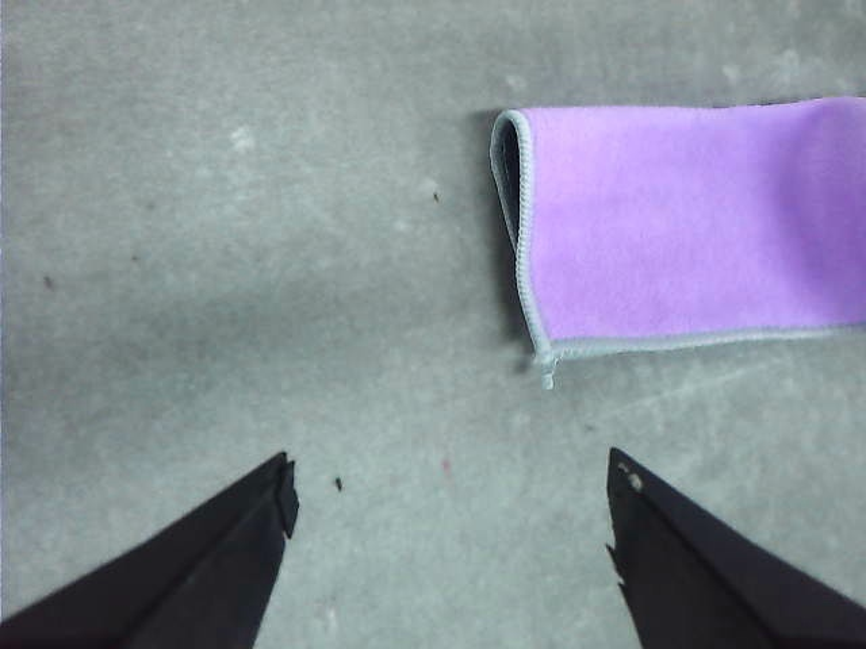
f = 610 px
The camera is 0.25m above the tabletop.
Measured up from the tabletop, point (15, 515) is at 0.00m.
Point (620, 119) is 0.02m above the tabletop.
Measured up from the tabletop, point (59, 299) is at 0.00m.
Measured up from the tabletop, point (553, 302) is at 0.02m.
